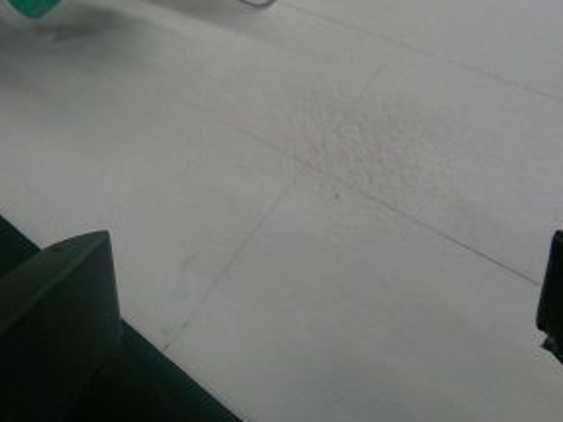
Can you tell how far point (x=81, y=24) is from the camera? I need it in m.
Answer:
0.296
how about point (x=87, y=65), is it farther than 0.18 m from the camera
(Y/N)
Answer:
Y
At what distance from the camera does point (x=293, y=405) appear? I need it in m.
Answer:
0.165
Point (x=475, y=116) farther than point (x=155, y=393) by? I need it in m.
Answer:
0.033
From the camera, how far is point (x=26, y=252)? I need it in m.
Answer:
0.222
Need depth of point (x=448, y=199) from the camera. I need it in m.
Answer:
0.193
